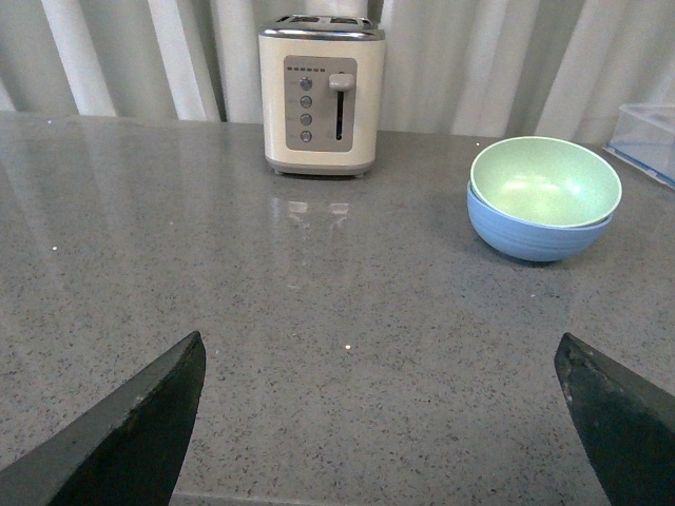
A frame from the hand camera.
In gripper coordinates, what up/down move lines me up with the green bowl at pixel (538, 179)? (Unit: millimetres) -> 84 millimeters down.
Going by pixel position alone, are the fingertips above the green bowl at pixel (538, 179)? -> No.
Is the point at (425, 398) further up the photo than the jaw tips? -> No.
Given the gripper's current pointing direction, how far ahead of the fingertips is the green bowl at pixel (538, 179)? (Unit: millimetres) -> Roughly 362 millimeters.
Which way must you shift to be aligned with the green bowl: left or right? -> Right.
